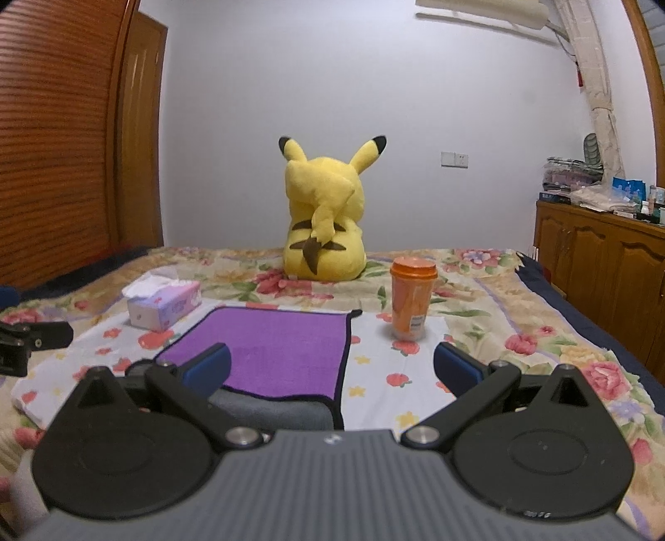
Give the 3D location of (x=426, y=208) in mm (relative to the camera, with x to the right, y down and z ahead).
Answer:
(547, -390, 1763)

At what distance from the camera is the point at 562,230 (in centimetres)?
134.8

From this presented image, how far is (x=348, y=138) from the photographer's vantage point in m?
1.698

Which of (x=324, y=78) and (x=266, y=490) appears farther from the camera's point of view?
(x=324, y=78)

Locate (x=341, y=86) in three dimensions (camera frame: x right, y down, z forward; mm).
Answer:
(36, -1119, 1602)

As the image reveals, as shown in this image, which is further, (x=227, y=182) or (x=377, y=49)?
(x=227, y=182)

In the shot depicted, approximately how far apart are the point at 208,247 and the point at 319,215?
4.808 ft

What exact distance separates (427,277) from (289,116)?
1.607 metres

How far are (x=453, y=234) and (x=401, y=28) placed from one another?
1.369m

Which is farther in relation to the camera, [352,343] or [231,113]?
[231,113]

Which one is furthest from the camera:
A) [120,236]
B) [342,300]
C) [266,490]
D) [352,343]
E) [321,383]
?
[120,236]

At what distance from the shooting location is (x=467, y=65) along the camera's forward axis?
4.776 feet

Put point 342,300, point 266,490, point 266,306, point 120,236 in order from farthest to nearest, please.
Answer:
point 120,236, point 342,300, point 266,306, point 266,490

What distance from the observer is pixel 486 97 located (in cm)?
149.8

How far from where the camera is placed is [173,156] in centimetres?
182.8

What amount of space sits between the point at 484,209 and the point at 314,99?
1.241 m

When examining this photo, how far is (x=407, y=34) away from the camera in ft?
4.739

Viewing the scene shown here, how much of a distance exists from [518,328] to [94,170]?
1.357 m

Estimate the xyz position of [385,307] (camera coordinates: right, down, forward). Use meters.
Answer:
(0.115, 0.078, 0.696)

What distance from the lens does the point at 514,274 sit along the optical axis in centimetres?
88.8

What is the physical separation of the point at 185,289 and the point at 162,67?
2080 millimetres

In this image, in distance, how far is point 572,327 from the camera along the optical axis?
536mm

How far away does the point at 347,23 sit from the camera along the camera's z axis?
146.2 centimetres
